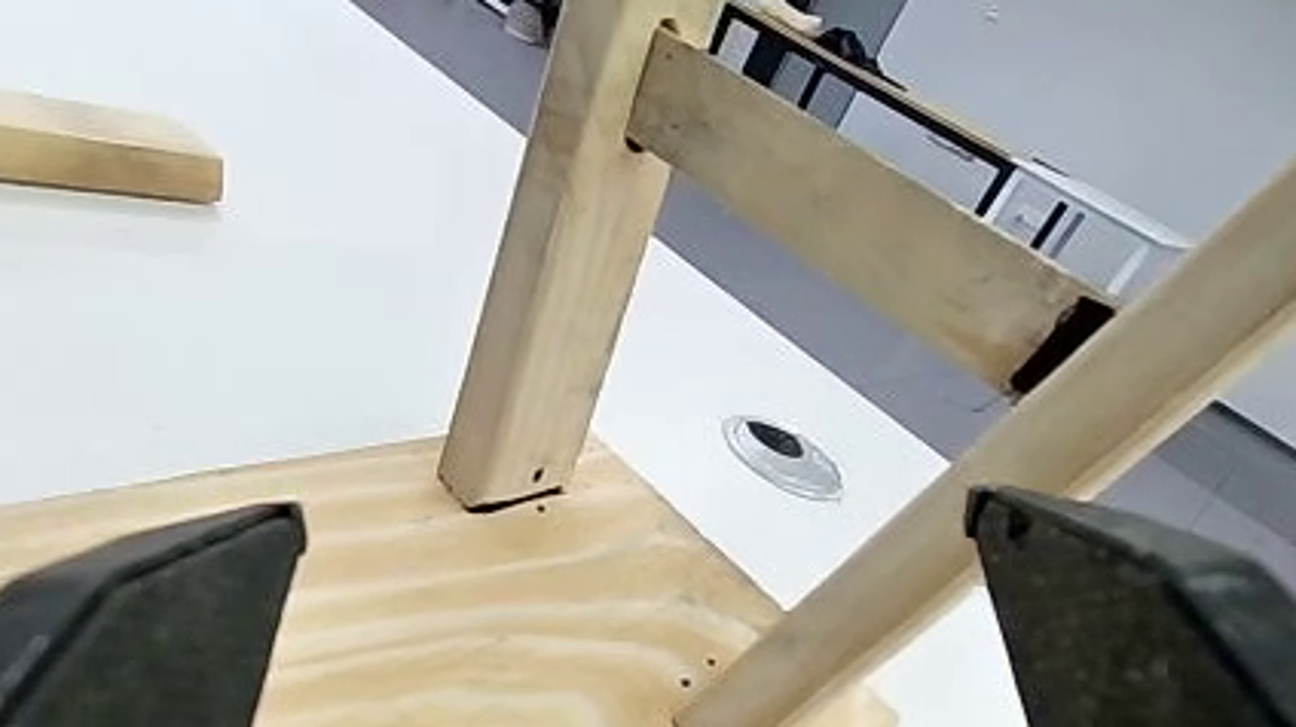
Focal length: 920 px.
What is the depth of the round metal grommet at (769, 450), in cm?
38.8
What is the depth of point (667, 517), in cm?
25.2
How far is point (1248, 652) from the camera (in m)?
0.061
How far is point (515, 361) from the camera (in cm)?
21.0
